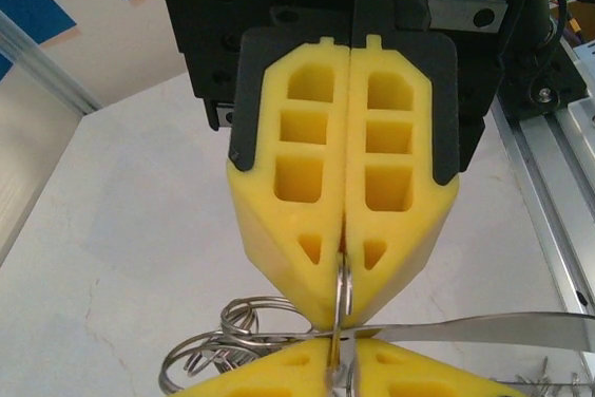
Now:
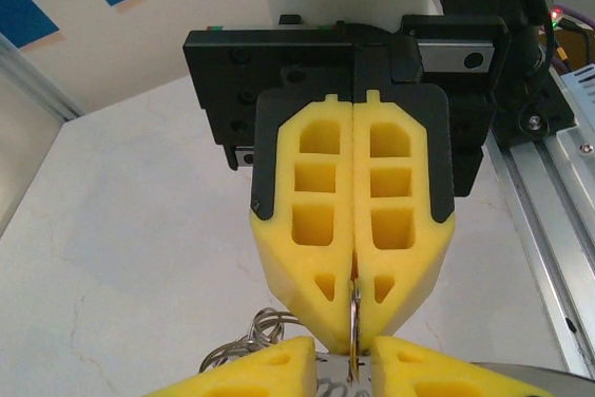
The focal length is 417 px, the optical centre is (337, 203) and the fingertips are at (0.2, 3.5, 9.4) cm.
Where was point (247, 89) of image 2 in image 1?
[232, 32]
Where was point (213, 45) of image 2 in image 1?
out of view
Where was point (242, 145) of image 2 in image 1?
[224, 101]
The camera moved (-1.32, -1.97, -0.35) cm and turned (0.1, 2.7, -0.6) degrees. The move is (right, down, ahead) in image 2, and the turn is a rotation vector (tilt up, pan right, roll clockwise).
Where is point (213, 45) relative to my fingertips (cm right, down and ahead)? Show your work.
Same point in image 1: out of view, so can't triangulate
Depth: about 12.2 cm
Right of the camera = (x - centre x) * depth / focal length = (213 - 337) * 12.2 / 417 = -3.6 cm
Down from the camera = (y - centre y) * depth / focal length = (45 - 203) * 12.2 / 417 = -4.6 cm
Offset = (right, down, depth) - fingertips = (-3.6, -4.6, 12.2) - (0.2, 3.5, 9.4) = (-3.8, -8.1, 2.8) cm
If I closed now, would that point be between the fingertips? no
